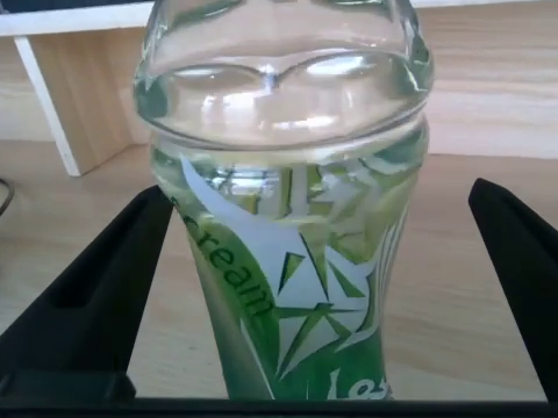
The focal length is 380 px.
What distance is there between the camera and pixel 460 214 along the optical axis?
0.332 meters

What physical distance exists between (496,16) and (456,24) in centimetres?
3.6

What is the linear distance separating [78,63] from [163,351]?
0.387 m

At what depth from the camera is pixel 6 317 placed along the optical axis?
28.2 cm

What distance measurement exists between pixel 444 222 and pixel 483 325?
0.111 m

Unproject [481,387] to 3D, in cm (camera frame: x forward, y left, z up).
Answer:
(20.2, -11.1, -9.8)

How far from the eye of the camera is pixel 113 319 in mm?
84

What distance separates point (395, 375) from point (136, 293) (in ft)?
0.565

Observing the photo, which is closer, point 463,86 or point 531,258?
point 531,258

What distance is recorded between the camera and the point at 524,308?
0.302 feet

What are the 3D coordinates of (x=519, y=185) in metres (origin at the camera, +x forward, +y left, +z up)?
(0.358, -0.234, 0.023)

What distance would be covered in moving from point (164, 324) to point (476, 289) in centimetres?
21.6

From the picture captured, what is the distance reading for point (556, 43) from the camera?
0.337 m

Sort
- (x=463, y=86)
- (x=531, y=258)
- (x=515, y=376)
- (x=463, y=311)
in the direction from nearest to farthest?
(x=531, y=258) → (x=515, y=376) → (x=463, y=311) → (x=463, y=86)

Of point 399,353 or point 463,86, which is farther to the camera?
point 463,86

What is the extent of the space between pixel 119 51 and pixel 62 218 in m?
0.235

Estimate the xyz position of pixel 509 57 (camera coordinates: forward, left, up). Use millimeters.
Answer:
(352, -221, 146)

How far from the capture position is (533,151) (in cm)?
39.3

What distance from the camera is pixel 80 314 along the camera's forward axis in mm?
77

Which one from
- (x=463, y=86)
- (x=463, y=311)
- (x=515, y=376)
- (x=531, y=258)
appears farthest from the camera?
(x=463, y=86)

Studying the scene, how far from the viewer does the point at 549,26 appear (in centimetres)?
33.4

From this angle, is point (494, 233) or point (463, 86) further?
point (463, 86)

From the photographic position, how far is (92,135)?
0.501 m
